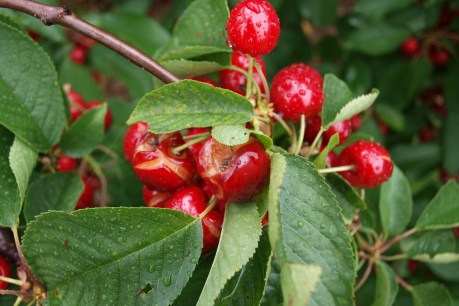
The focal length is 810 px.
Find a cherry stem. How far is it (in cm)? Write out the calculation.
Location: (24, 261)
Opposite edges: (11, 228), (41, 292)
Size in the image = √((41 - 11)² + (292 - 228)²) = 71 px
Physical size ≈ 2.2 cm
Depth = focal length · physical size / size in the image = 810 · 2.2 / 71 = 25.1 cm
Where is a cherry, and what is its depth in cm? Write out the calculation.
Location: (234, 169)
Opposite edges: (198, 163), (268, 175)
Size in the image = √((268 - 198)² + (175 - 163)²) = 71 px
Physical size ≈ 2.1 cm
Depth = focal length · physical size / size in the image = 810 · 2.1 / 71 = 24.0 cm
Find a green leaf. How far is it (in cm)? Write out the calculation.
Location: (190, 107)
Opposite edges: (134, 109), (251, 105)
Size in the image = √((251 - 134)² + (109 - 105)²) = 117 px
Physical size ≈ 3.6 cm
Depth = focal length · physical size / size in the image = 810 · 3.6 / 117 = 24.9 cm
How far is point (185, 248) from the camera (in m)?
0.25
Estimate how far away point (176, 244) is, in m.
0.25
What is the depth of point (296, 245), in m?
0.23
